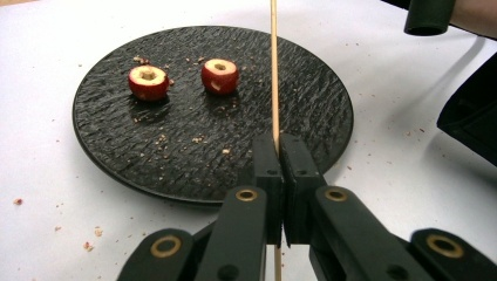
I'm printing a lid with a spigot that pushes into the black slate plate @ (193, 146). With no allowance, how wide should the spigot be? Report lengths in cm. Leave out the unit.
19.2

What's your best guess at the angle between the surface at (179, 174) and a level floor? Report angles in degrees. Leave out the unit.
19

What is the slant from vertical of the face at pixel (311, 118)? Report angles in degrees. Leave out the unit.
76

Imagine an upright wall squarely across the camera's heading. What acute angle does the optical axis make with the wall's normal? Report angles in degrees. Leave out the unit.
48

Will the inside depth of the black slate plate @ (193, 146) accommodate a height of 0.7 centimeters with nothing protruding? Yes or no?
yes

